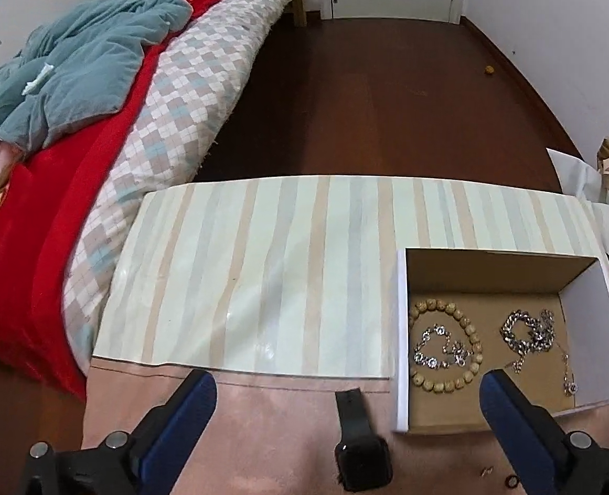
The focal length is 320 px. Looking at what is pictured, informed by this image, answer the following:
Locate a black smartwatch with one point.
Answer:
(362, 464)

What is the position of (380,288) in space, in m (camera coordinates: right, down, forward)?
(0.064, 0.034, 0.268)

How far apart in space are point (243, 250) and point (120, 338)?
0.511 ft

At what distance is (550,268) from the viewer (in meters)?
0.201

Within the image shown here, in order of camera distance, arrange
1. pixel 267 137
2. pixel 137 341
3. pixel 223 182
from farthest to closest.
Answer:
1. pixel 267 137
2. pixel 223 182
3. pixel 137 341

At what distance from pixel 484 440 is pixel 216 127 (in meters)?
0.544

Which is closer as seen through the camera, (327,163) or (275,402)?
(275,402)

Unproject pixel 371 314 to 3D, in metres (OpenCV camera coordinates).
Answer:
(0.055, 0.055, 0.257)

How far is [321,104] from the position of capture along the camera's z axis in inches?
45.49

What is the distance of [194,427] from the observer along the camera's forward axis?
0.086 metres

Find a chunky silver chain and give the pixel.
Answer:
[526,335]

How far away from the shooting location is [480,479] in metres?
0.170

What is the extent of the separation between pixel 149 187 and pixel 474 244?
38.4 cm

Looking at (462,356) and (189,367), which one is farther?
(189,367)

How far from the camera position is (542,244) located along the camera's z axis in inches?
10.46

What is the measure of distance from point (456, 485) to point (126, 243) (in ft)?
1.317

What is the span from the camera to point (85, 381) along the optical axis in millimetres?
295

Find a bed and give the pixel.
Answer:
[81, 131]

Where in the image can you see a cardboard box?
(405, 341)

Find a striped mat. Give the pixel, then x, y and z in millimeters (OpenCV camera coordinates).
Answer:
(265,289), at (-34, 36, 280)

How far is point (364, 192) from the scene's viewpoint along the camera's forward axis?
1.058 ft

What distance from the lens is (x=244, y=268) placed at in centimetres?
29.5

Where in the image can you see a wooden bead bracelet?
(472, 341)
